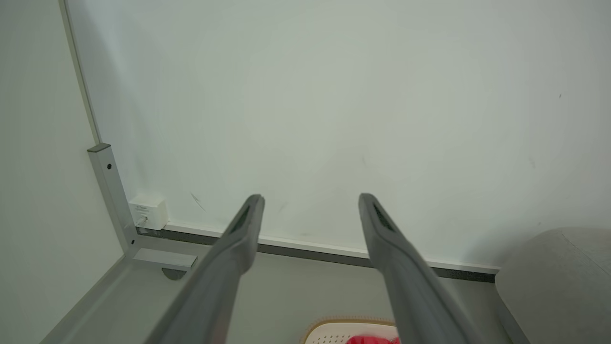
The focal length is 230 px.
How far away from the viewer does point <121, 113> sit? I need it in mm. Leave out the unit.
563
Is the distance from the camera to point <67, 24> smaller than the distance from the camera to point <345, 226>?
yes
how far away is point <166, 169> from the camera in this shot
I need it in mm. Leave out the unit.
626
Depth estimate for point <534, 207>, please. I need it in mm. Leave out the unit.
621
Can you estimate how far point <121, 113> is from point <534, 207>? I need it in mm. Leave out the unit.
1117
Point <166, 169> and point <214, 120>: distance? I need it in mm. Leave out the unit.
205
